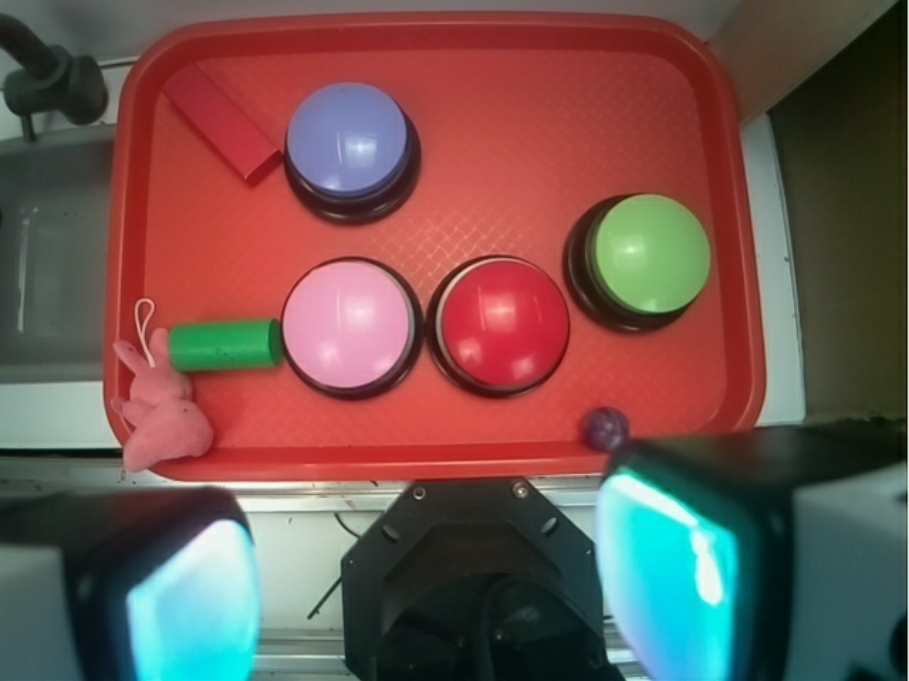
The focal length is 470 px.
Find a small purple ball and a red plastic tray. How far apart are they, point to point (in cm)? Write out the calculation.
Small purple ball: at (607, 423), depth: about 28.1 cm
Red plastic tray: at (570, 114), depth: about 30.9 cm
Offset in the image plane: about 20.4 cm
Depth offset = 30.9 - 28.1 = 2.8 cm
Distance = sqrt(offset in the image plane^2 + depth offset^2) = sqrt(20.4^2 + 2.8^2) = 20.6 cm
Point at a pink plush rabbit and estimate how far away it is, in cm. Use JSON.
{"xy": [162, 409], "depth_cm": 25.1}
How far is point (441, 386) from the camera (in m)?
0.29
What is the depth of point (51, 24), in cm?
27.3
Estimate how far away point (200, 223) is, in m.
0.29
